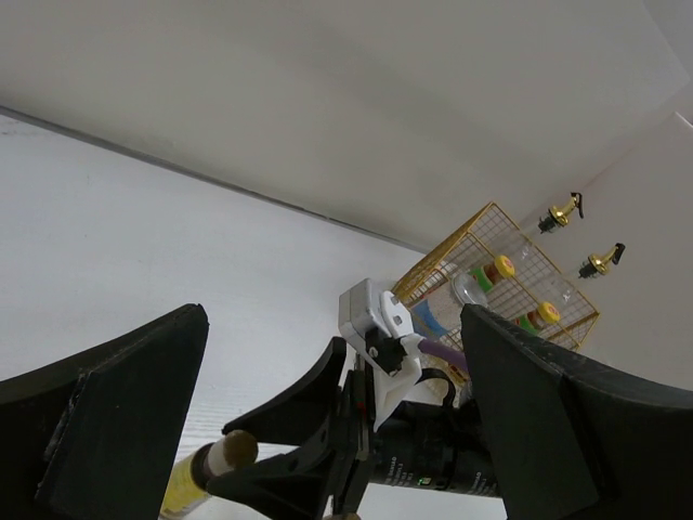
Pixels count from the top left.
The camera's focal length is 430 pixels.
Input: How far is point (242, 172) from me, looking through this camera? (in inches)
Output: 27.2 in
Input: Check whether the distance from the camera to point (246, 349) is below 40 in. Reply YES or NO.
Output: YES
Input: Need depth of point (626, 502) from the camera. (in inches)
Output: 2.6 in
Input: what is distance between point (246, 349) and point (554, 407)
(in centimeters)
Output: 48.2 cm
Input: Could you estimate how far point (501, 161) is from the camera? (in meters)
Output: 0.817 m
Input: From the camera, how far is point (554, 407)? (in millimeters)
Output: 82 mm
